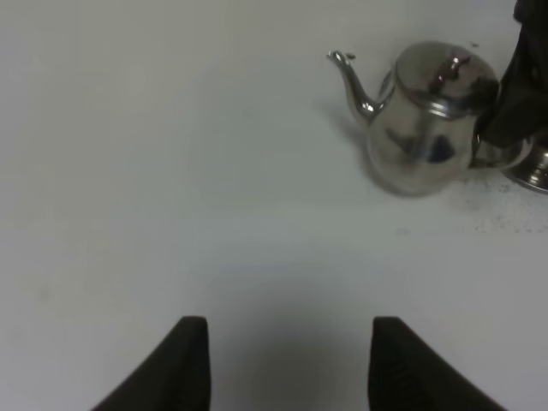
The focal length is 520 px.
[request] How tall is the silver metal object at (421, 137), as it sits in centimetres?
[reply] 11.3 cm.
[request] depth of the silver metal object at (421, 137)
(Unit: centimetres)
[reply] 38.4 cm.
